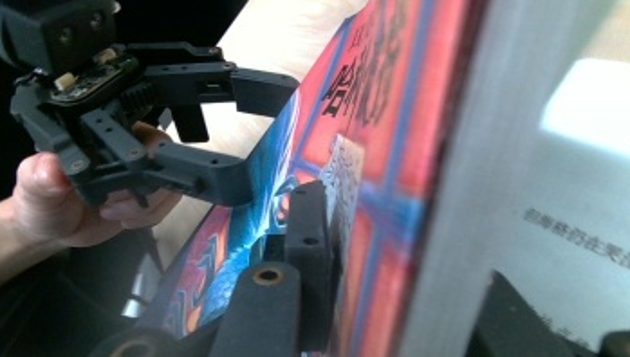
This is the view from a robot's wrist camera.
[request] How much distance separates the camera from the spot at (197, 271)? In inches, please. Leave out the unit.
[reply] 6.8
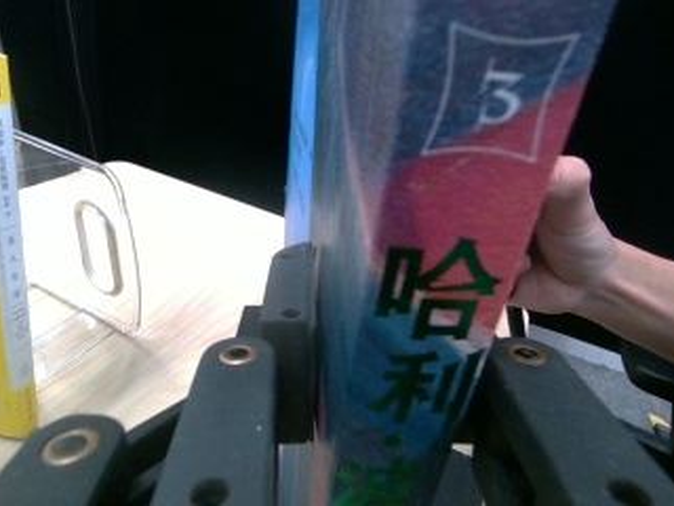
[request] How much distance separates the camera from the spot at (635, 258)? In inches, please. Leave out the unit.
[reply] 11.2
